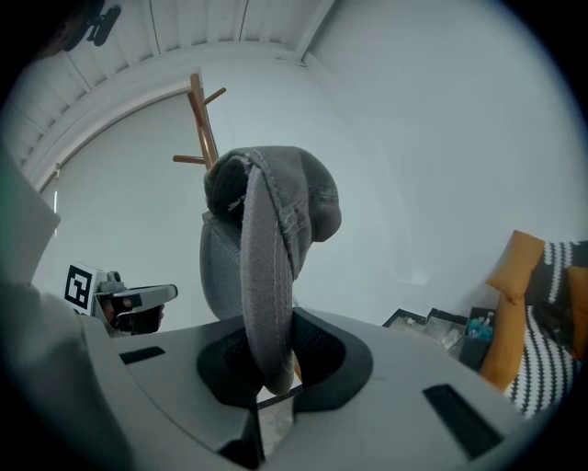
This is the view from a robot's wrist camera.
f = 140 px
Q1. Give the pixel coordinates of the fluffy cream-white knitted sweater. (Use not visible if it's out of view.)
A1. not visible

Q2. Estimate the distance from the camera to the point at (327, 301). Give it in centimetres. Roughly is fine.
A2. 72 cm

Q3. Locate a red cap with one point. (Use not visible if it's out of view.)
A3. not visible

Q4. At which pixel can you see the cap, and how far away, in centimetres? (Use not visible if it's out of view.)
A4. (267, 240), 8 cm

